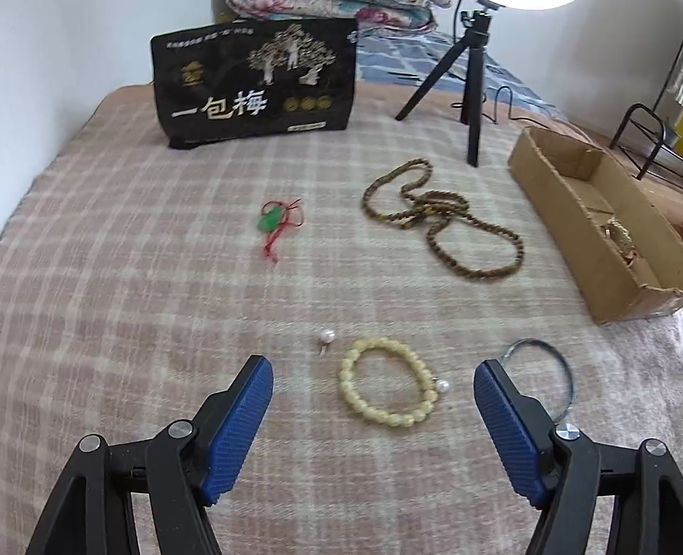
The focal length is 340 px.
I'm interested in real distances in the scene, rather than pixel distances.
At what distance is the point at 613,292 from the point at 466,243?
14.4cm

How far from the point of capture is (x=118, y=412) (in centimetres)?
17.2

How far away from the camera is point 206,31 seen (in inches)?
10.48

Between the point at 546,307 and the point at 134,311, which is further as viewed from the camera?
the point at 546,307

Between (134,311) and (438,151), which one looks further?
(438,151)

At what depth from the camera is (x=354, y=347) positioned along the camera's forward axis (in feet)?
0.71

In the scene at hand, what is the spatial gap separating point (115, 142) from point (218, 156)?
0.604 ft

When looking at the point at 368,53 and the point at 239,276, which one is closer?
the point at 239,276

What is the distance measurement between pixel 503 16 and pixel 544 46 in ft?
0.99

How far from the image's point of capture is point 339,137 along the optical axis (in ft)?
1.28

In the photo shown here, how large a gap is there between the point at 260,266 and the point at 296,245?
3.5 cm

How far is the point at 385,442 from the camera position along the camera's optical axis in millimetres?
181

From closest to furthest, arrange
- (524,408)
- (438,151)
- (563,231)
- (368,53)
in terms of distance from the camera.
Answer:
(524,408), (563,231), (438,151), (368,53)

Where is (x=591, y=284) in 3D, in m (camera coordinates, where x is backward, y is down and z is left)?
(-0.245, 0.007, -0.226)

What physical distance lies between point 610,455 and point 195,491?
0.328 ft

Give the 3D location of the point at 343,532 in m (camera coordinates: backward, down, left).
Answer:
(-0.146, 0.140, 0.002)

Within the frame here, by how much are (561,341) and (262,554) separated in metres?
0.26

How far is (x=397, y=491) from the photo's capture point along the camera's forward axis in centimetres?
16.2

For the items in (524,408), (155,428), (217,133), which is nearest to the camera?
(524,408)

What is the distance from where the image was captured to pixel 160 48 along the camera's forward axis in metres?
0.26

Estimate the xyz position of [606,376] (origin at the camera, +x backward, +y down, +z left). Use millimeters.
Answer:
(-206, 84, -216)

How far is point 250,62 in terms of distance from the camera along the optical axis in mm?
312

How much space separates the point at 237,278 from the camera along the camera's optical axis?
0.25 metres
